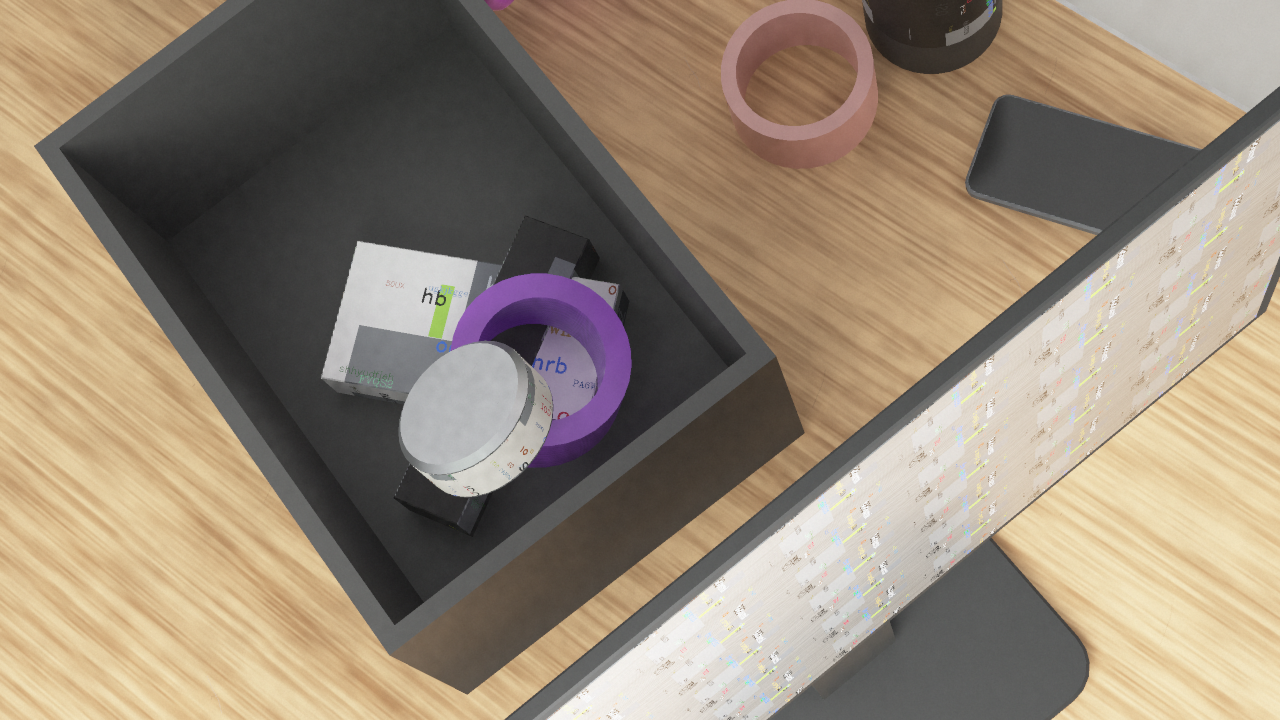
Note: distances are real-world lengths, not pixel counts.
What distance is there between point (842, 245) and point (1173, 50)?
913 millimetres

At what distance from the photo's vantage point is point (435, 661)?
1169 millimetres

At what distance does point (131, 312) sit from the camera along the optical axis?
137.6cm

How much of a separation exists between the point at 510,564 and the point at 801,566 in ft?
0.994

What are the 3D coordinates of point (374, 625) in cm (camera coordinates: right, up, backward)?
(-14.1, -14.1, -111.3)

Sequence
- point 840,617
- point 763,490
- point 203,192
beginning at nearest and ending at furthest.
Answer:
point 840,617
point 763,490
point 203,192

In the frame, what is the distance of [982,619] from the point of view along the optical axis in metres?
1.219

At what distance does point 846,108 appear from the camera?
4.201 ft

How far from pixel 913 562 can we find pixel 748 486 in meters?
0.282

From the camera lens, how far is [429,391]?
1.167 m

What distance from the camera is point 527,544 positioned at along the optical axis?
1.111 meters

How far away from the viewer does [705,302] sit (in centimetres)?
113.2

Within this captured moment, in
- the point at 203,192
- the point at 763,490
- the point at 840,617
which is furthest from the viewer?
the point at 203,192

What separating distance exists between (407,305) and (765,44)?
0.925 feet

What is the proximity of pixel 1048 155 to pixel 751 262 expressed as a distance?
0.640 feet

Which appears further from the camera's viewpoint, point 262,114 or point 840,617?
point 262,114

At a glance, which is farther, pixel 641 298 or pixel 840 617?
pixel 641 298

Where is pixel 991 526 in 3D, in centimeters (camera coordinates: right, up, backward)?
(18.0, -8.5, -106.6)

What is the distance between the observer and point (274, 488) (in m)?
1.143

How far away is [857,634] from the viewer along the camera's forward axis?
1.057 m

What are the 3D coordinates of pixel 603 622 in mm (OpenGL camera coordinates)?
(-22, -159, -1266)

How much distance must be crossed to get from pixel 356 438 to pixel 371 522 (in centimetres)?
5.6

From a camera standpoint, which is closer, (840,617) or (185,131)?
(840,617)
